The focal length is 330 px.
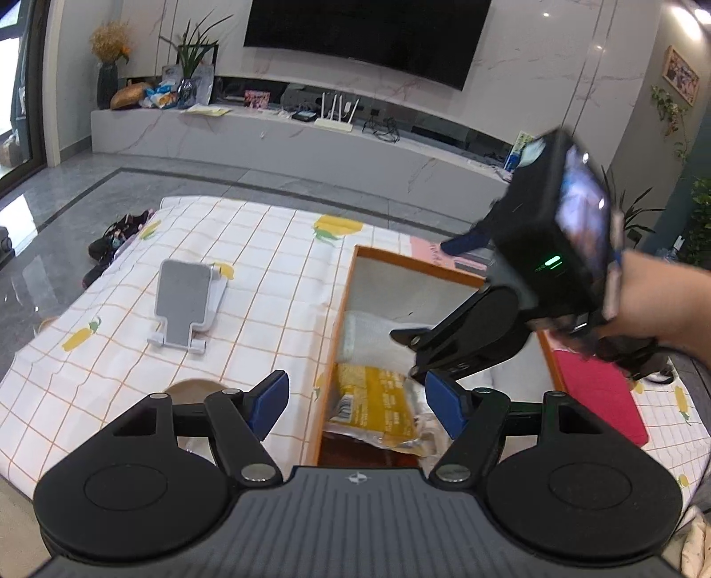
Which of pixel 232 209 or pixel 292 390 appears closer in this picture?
pixel 292 390

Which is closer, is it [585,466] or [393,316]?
[585,466]

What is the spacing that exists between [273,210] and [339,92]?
137.7cm

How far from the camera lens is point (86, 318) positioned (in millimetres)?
312

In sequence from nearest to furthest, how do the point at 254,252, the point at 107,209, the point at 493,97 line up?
the point at 254,252 < the point at 107,209 < the point at 493,97

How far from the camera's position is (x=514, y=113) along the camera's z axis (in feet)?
4.979

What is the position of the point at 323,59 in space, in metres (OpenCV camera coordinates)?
(-0.175, -1.267, 1.429)

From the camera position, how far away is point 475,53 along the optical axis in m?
1.320

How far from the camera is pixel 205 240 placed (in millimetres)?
466

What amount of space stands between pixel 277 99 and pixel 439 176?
3.309 ft

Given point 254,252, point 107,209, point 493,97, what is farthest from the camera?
point 493,97

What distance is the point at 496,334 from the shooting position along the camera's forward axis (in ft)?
0.509

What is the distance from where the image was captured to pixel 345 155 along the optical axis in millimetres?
1554

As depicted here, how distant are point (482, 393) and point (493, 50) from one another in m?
1.927

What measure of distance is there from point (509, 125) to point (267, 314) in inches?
72.15

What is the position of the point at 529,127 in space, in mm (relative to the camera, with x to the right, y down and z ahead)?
(1006, -988, 1554)

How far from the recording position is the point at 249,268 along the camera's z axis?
0.443 meters

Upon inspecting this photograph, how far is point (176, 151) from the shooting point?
1.548 meters

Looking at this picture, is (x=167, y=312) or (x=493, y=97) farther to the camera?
(x=493, y=97)

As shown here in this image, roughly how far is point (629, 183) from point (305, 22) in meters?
2.266

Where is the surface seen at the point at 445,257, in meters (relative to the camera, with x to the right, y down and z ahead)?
(0.162, -0.074, 0.584)

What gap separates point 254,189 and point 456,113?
1154 millimetres

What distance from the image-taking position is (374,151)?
1532mm
